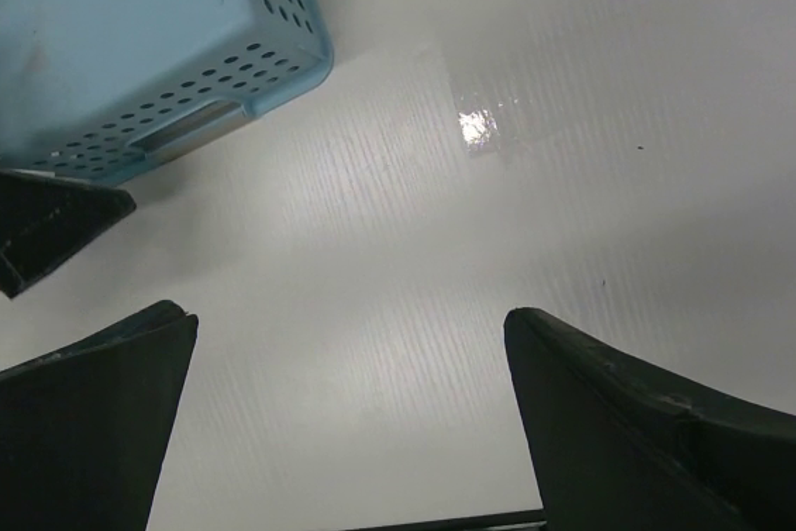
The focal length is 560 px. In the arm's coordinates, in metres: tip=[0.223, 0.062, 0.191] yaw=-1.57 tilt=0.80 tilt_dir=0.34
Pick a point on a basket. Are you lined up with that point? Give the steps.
Basket: at (120, 40)
Where the gripper would land, going straight down: (453, 241)
Offset right in the image ≈ -0.163 m
Offset up in the image ≈ 0.108 m
Image right, in the arm's axes = (cos(yaw), sin(yaw)) = (cos(-1.57), sin(-1.57)) = (0.001, -1.000)
Image up, in the arm's axes = (-sin(yaw), cos(yaw)) = (1.000, 0.001)
Move = offset right * image right + offset up * image up = -0.163 * (0.001, -1.000) + 0.108 * (1.000, 0.001) = (0.108, 0.163) m
Target = tip + move = (0.223, 0.062) + (0.108, 0.163) = (0.331, 0.225) m
Distance to move = sqrt(0.108^2 + 0.163^2) = 0.196 m
Lined up (within 0.02 m)? 0.196 >= 0.02, so no
